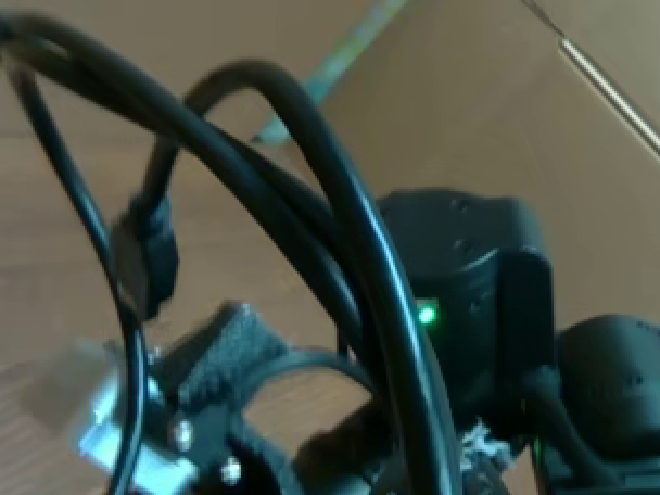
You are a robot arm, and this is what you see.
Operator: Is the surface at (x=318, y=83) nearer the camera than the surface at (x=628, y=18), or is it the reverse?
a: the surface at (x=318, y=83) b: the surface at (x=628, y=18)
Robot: b
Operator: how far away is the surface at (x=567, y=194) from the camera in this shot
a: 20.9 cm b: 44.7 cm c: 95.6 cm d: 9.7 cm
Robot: c
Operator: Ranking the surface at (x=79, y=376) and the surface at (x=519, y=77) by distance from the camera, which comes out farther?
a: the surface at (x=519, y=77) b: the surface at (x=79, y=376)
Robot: a
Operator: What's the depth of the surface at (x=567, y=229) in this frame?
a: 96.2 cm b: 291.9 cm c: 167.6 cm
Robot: a
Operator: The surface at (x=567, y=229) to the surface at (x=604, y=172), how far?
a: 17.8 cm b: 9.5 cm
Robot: b
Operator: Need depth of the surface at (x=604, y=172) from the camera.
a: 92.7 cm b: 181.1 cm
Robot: a
